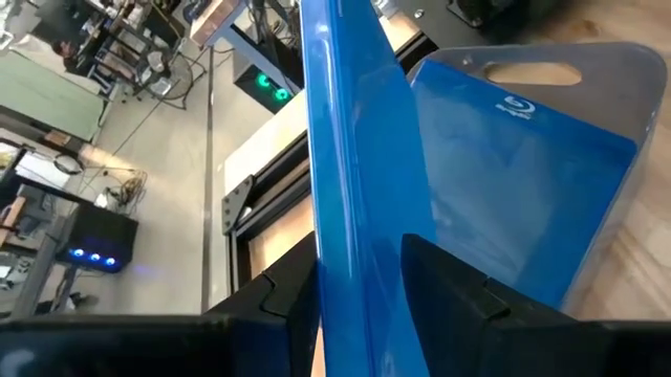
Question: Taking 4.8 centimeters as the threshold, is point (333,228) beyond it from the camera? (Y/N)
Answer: Y.

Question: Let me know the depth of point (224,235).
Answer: About 42.6 centimeters.

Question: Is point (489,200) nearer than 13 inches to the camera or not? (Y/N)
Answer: Y.

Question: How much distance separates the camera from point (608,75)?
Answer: About 23.2 centimeters.

